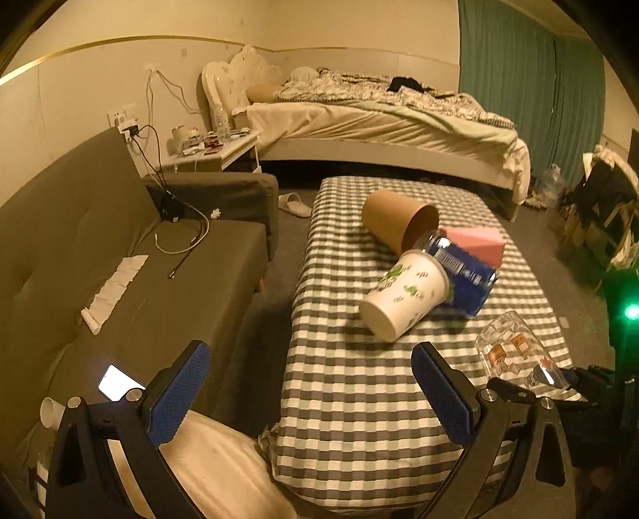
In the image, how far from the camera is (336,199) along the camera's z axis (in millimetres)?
452

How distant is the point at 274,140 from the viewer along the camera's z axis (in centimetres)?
128.6

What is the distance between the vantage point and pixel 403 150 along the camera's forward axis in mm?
1209

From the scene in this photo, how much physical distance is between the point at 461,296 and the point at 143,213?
978 millimetres

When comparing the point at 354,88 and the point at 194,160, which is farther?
the point at 354,88

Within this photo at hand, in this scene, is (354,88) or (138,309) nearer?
(138,309)

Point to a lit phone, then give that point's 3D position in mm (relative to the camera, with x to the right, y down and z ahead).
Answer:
(118, 387), at (-407, 242, 359)

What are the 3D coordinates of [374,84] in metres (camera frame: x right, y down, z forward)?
(0.516, -1.539, 1.502)

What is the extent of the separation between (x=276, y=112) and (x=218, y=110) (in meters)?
0.342

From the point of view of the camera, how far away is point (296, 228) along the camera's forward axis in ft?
4.163

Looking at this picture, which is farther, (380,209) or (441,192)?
(441,192)

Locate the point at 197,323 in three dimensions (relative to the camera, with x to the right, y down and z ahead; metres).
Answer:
(-0.259, 0.113, 0.513)

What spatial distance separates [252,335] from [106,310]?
0.506 meters

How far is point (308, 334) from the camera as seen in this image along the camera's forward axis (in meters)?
0.255

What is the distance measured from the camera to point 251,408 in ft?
2.132

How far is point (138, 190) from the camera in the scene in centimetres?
71.0

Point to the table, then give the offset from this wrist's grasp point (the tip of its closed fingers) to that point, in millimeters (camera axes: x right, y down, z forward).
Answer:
(359, 391), offset (46, 75, 77)

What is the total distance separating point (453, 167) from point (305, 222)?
3.160ft

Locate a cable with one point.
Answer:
(179, 253)

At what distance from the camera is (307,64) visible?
1.944 metres
